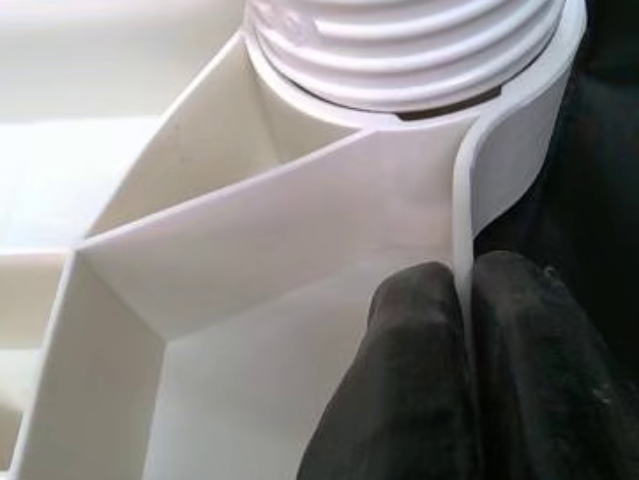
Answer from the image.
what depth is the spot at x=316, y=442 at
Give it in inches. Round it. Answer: 3in
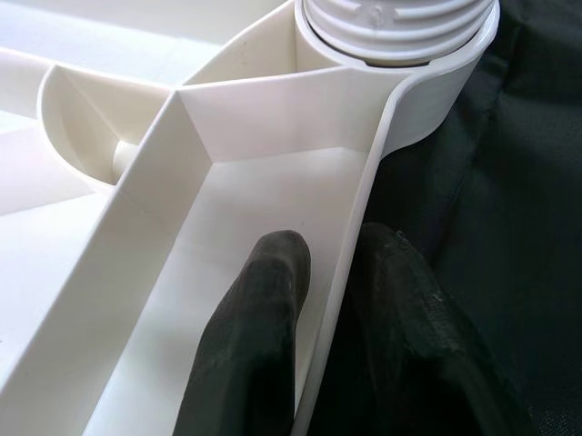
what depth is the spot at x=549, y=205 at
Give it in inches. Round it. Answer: 5in
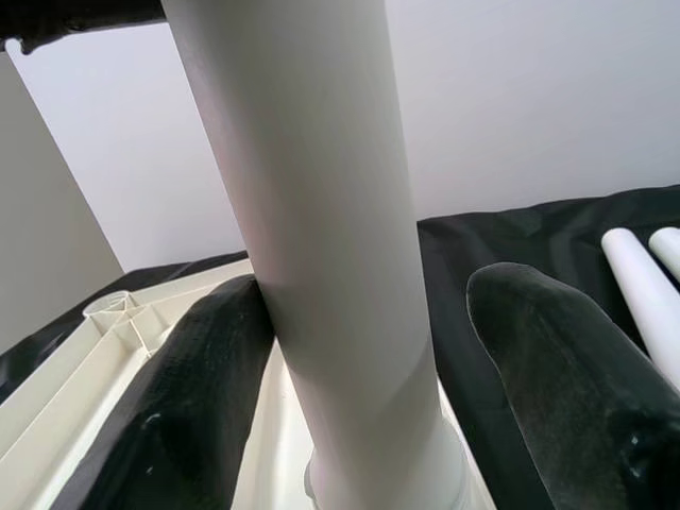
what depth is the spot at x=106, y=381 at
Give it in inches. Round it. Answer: 16in
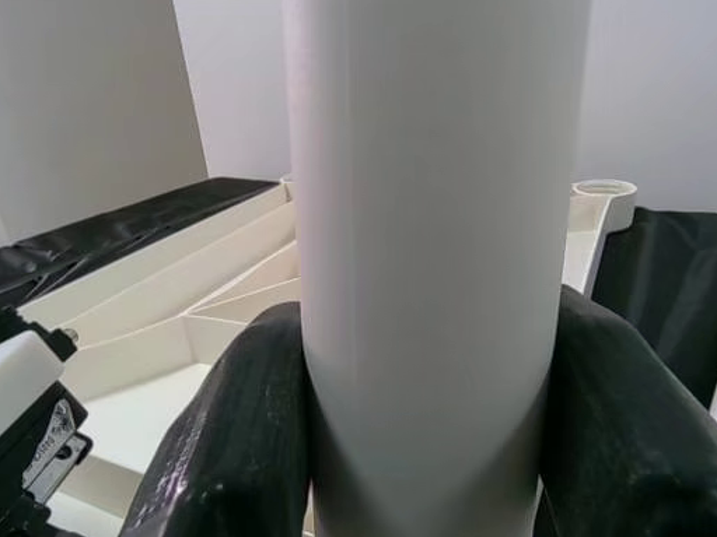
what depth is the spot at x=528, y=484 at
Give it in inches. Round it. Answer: 3in
